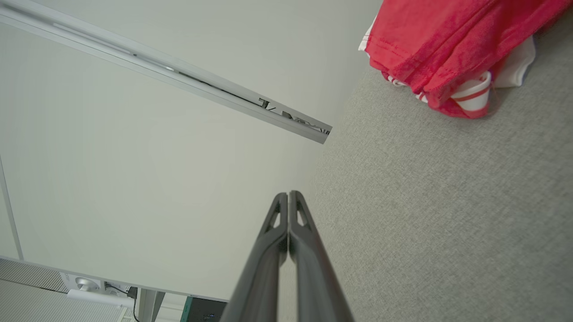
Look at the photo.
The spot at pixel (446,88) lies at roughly 14.5 centimetres from the camera.
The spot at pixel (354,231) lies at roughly 23.9 centimetres from the camera.
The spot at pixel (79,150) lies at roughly 62.5 centimetres from the camera.
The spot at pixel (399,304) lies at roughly 16.3 centimetres from the camera.
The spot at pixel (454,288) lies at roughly 13.3 centimetres from the camera.
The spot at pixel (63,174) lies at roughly 65.4 centimetres from the camera.
